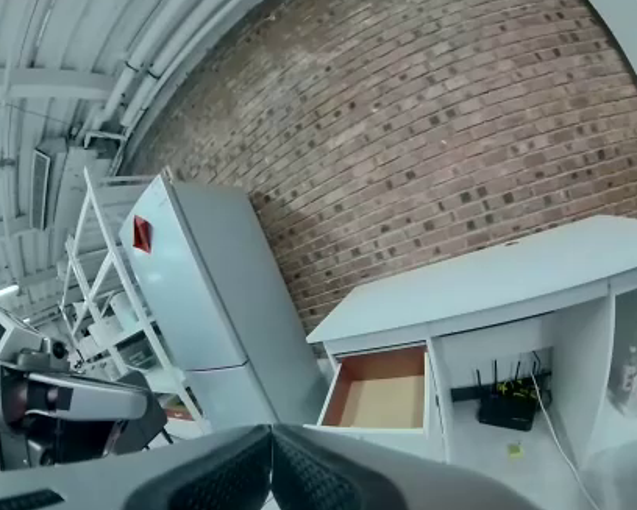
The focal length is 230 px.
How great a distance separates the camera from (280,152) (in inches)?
50.89

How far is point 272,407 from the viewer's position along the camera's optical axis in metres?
0.868

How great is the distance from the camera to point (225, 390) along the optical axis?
894 millimetres

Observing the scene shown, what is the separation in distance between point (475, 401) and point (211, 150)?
2139 mm

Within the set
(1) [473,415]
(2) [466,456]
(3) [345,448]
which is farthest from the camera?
(1) [473,415]

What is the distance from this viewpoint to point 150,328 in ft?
3.271

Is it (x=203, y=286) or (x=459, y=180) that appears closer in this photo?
(x=203, y=286)

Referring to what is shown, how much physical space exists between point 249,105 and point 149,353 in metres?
2.318

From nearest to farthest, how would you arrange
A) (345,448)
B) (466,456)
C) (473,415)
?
(345,448), (466,456), (473,415)

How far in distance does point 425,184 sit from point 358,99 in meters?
0.514

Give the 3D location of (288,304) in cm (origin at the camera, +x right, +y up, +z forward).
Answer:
(-16.6, -27.7, 128.4)

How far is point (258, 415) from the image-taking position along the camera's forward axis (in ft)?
2.773

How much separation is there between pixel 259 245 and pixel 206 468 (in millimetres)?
1246

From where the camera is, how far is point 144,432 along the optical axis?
0.782 metres

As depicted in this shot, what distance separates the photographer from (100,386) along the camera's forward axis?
0.119 m

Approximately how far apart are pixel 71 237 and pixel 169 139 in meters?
1.249

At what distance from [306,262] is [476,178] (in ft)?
3.022

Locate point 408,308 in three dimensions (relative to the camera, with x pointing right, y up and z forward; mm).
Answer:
(270, -149, 684)

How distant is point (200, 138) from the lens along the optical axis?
4.864 feet

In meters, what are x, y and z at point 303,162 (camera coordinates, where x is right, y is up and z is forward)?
(-0.068, 0.492, 1.257)

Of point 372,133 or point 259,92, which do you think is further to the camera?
point 259,92

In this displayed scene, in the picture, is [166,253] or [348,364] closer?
[348,364]

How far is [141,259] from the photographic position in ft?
3.133
